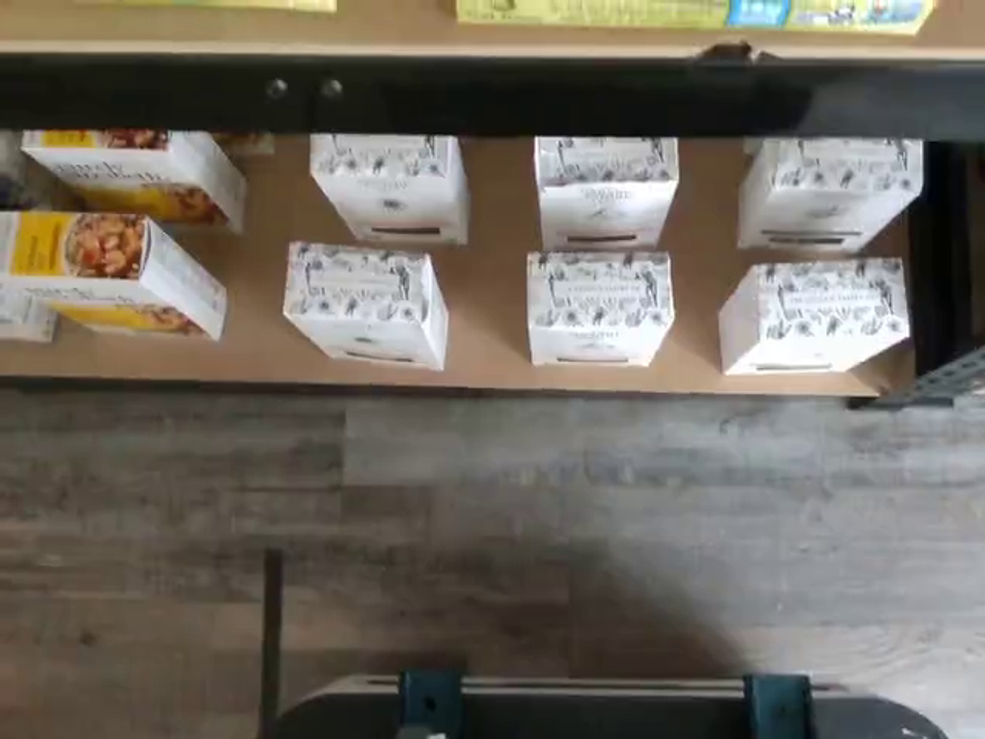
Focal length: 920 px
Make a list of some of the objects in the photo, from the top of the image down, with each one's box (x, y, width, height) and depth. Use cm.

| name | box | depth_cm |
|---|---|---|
| yellow and white food box | [23, 129, 223, 103] | 84.8 |
| yellow and white food box | [212, 132, 63, 30] | 99.6 |
| yellow and white food box | [311, 134, 158, 111] | 84.2 |
| yellow and white food box | [536, 137, 143, 112] | 82.0 |
| white patterned box | [739, 139, 184, 113] | 80.6 |
| yellow and white food box | [0, 212, 226, 127] | 78.1 |
| yellow and white food box | [283, 242, 165, 128] | 78.4 |
| yellow and white food box | [528, 252, 146, 114] | 77.9 |
| white patterned box | [719, 259, 191, 115] | 76.3 |
| yellow and white food box | [0, 286, 57, 57] | 91.5 |

